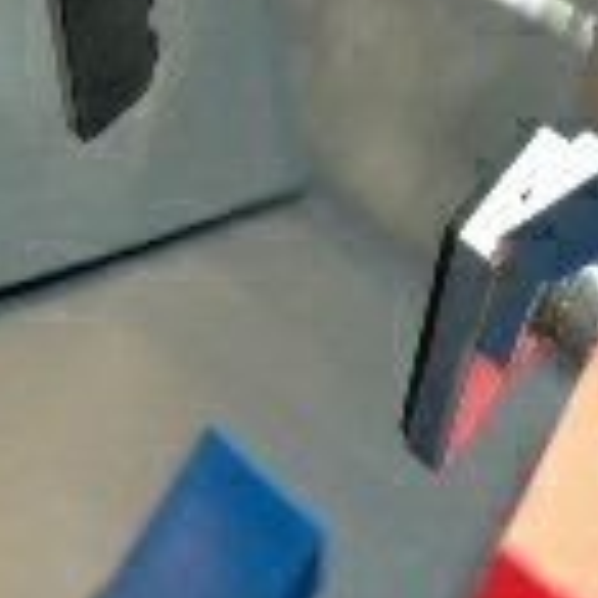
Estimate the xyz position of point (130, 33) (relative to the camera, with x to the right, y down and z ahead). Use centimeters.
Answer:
(-3.4, -4.0, 16.3)

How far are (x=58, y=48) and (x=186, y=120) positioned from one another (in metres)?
0.344

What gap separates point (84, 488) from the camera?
287mm

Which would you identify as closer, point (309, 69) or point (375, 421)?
point (375, 421)

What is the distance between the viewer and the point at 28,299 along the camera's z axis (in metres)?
0.360

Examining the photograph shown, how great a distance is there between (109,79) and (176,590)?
0.259 feet

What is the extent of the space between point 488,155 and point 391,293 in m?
0.100

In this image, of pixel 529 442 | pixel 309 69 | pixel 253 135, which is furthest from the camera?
pixel 309 69

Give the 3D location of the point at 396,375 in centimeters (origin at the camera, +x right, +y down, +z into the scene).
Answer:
(5.4, 3.3, 46.0)

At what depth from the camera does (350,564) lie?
0.320m

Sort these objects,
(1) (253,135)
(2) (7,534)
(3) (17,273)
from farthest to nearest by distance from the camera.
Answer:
(1) (253,135)
(3) (17,273)
(2) (7,534)

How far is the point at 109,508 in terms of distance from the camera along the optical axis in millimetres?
284

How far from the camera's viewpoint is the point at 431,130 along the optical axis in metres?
0.580

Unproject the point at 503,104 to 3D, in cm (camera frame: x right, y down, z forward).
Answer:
(13.5, -9.6, 56.1)

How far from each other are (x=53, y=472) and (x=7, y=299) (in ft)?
0.303

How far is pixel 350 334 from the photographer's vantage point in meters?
0.472

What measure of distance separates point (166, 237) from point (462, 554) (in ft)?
0.703

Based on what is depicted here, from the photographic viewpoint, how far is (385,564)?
0.330 metres

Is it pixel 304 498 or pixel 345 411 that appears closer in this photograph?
pixel 304 498

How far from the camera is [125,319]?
381 mm

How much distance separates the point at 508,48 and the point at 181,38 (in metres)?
0.218

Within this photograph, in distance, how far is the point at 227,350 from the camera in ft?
1.316

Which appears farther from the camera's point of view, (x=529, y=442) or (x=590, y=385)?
(x=529, y=442)
